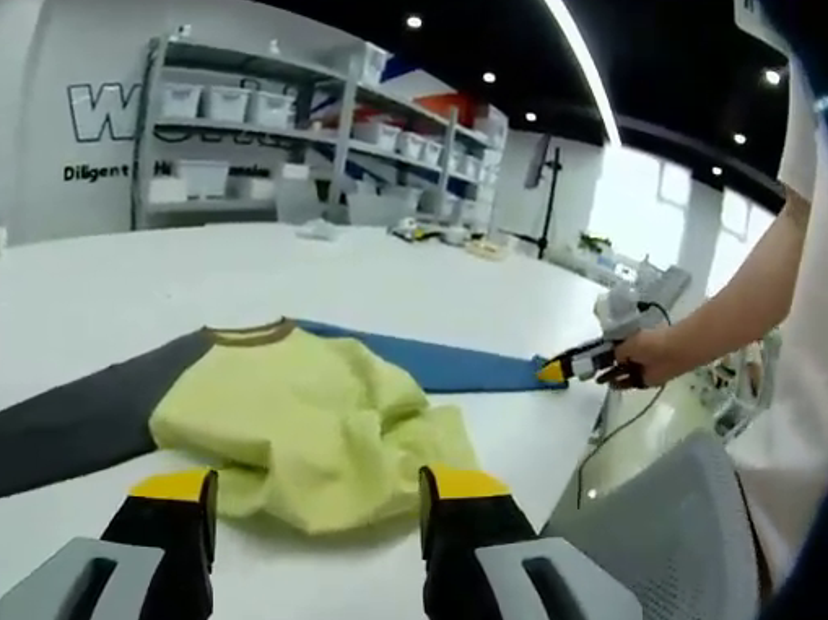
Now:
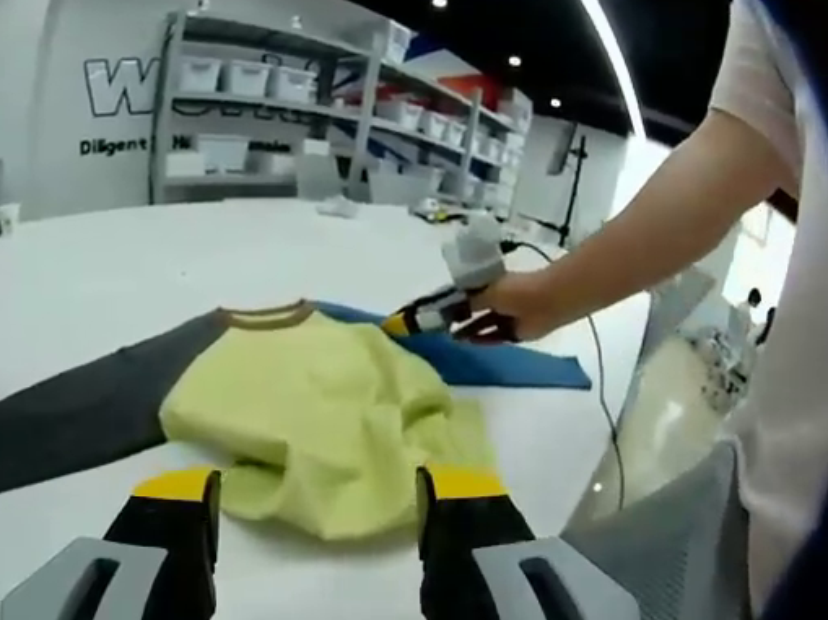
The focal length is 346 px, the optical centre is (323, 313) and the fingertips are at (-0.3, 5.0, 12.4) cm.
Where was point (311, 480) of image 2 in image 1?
[294, 481]
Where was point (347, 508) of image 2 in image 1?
[328, 505]
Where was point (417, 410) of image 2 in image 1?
[395, 416]
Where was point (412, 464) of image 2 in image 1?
[394, 465]
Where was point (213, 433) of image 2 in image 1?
[202, 440]
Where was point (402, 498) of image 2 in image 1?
[381, 495]
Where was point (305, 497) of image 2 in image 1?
[288, 496]
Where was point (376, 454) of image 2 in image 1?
[356, 456]
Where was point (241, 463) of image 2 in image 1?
[228, 466]
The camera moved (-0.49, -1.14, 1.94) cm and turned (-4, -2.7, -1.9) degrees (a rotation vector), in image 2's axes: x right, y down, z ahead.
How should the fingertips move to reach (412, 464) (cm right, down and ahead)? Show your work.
Match in image 1: (394, 465)
Lens distortion: too large to triangulate
Estimated depth ≈ 21.5 cm
Right of the camera ≈ 6.1 cm
Down from the camera ≈ 10.4 cm
From the fingertips = (right, down, depth) − fingertips = (6.1, 10.4, 21.5) − (-0.3, 5.0, 12.4) = (6.4, 5.4, 9.1) cm
Is that point where the fingertips would close? no
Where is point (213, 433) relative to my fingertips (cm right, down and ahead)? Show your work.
Match in image 1: (202, 440)
Lens distortion: large, but it has little effect on this depth
Corrected for the turn = (202, 440) rotated by (4, 2.7, 1.9) degrees = (219, 408)
Shift in y = 408 − 433 = -25 px
Pixels from centre = 408 − 313 = 95 px
Depth = (focal length × move down − pixels from centre × move ahead) ÷ shift = (346 × (-1.14) − 95 × 1.94) ÷ (-25) = (-394.44 − 184.3) ÷ (-25) = -578.74 ÷ (-25) = 23.1 cm
Right of the camera ≈ -8.0 cm
Down from the camera ≈ 8.7 cm
From the fingertips = (right, down, depth) − fingertips = (-8.0, 8.7, 23.1) − (-0.3, 5.0, 12.4) = (-7.7, 3.7, 10.7) cm
Is that point where the fingertips would close? no
